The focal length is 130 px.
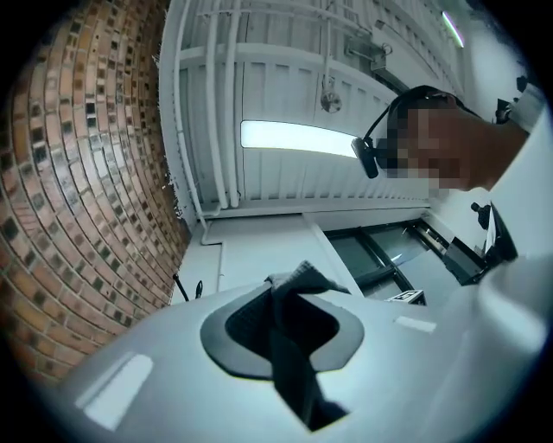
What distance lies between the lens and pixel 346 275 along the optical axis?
0.933 metres

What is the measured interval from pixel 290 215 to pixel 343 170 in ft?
3.159

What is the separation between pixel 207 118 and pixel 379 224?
3007 mm

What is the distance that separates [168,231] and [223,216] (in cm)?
68.0

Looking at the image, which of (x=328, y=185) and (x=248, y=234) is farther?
(x=328, y=185)

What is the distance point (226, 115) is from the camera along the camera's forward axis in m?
0.816

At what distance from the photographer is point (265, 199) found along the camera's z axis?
5.389 ft

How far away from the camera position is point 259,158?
1.345 meters

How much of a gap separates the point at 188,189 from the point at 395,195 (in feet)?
11.307

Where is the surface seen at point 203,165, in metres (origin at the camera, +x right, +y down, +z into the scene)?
(-0.784, -0.599, 1.254)

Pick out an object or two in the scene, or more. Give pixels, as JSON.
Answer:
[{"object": "cloth", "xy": [289, 364]}]

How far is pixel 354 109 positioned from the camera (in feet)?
3.689

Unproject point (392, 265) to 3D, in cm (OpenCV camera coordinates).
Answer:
(152.2, 57.9, 131.5)

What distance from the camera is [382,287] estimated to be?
114.1 cm

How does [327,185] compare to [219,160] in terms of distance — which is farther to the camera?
[327,185]

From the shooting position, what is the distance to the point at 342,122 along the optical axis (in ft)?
3.980

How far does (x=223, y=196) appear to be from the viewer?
1.226 m

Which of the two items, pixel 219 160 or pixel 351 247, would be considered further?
pixel 351 247
